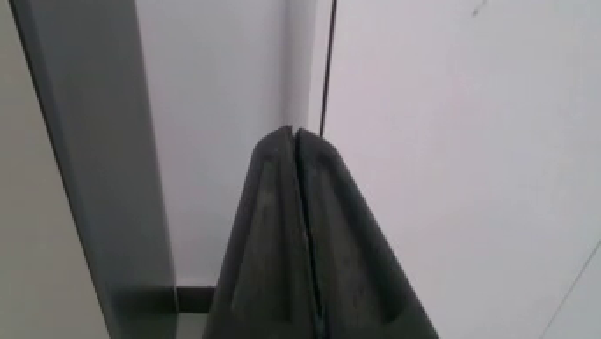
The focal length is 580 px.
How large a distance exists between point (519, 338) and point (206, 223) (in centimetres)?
42.3

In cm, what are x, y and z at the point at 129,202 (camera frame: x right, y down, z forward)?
(-16.7, 3.3, 55.0)

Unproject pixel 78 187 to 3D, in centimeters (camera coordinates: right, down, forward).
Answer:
(-15.7, 1.3, 39.6)

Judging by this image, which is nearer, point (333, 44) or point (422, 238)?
point (333, 44)

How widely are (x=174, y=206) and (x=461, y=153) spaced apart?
47.8 centimetres

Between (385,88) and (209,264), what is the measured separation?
57.6cm

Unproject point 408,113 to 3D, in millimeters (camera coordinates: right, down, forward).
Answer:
(65, -34, 361)

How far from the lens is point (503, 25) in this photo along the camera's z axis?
0.326 meters

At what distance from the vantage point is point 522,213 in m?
0.428

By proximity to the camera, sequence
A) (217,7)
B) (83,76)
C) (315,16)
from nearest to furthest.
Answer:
(315,16), (83,76), (217,7)

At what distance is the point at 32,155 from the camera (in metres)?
0.368

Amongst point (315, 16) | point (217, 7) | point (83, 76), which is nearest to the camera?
point (315, 16)

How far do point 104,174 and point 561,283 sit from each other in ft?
1.259

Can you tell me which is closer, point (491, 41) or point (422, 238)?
point (491, 41)

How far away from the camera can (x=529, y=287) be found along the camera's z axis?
491mm

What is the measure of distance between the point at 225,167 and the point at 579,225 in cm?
41.8

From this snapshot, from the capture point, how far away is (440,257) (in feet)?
1.501

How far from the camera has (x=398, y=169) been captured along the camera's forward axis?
1.288 feet

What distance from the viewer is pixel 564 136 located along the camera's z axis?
0.382 metres

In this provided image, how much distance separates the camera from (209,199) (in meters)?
0.766

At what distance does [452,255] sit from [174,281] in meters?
0.515

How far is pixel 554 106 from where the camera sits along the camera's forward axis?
0.366 m

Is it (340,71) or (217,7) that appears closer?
(340,71)
